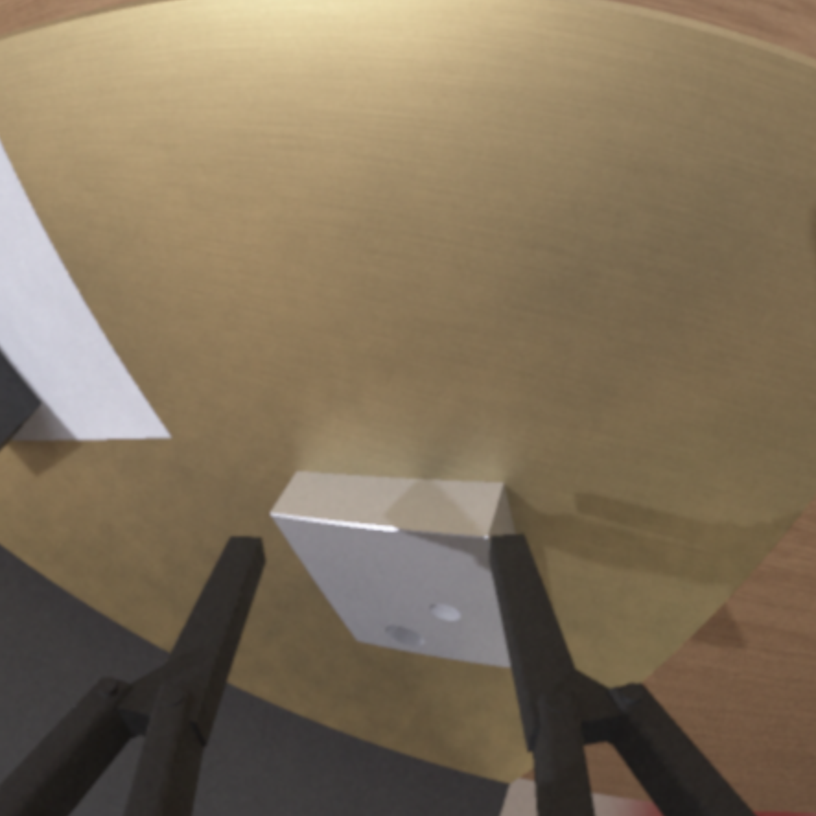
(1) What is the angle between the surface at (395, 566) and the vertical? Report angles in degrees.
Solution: 90
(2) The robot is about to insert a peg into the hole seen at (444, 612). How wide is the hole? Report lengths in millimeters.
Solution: 14
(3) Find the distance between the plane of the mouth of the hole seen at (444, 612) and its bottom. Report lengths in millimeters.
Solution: 3
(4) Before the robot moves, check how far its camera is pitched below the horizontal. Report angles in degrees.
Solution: 44
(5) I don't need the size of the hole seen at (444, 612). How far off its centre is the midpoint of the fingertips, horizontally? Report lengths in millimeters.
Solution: 77
